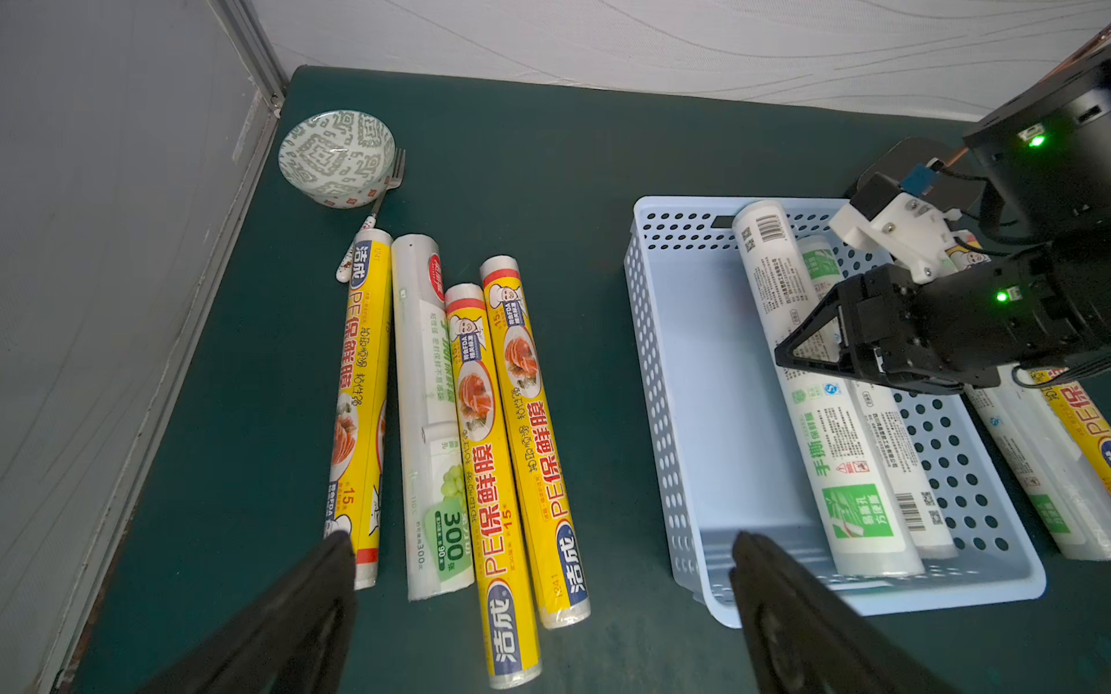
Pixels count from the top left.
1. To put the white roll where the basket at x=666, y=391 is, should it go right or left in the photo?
left
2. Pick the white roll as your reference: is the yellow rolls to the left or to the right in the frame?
left
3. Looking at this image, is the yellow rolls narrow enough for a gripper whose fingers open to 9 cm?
yes
